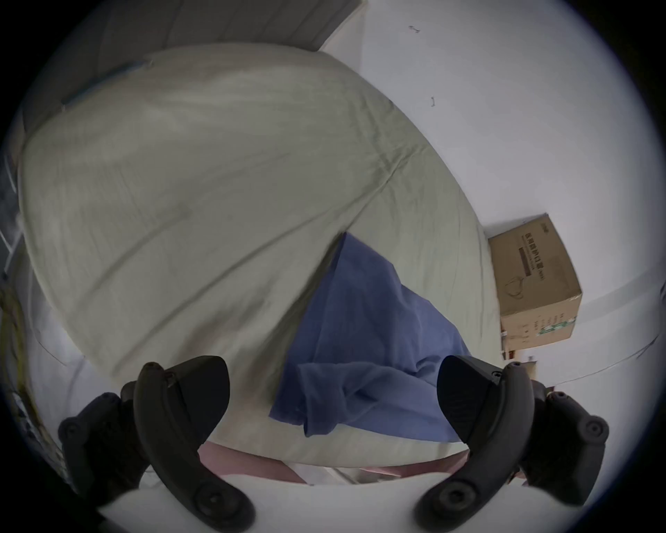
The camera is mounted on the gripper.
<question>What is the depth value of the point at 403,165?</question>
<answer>I'd say 39.4 centimetres.</answer>
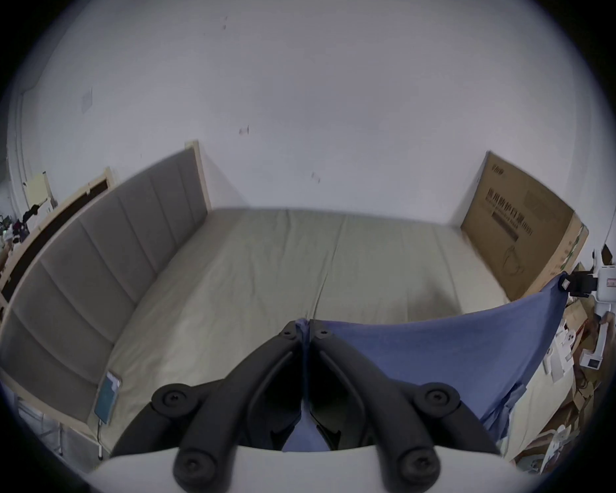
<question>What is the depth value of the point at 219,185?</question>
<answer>I'd say 87.5 centimetres.</answer>
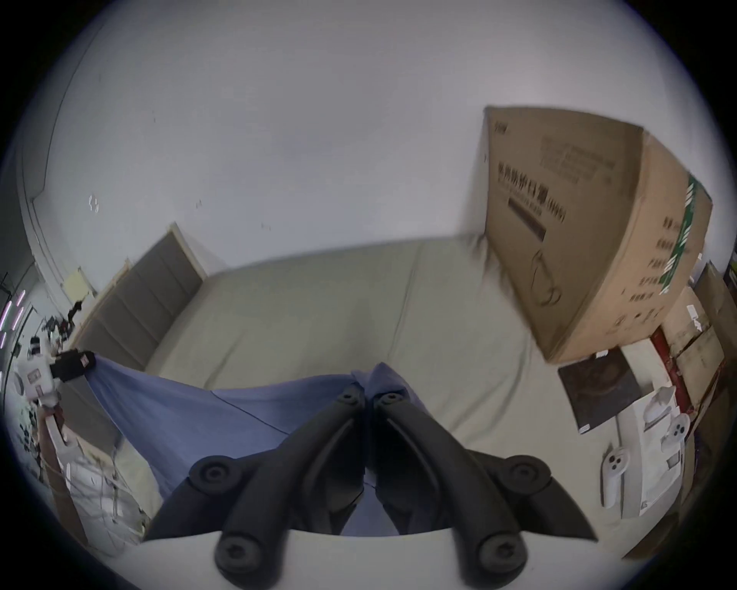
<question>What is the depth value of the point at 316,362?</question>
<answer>I'd say 49.1 centimetres.</answer>
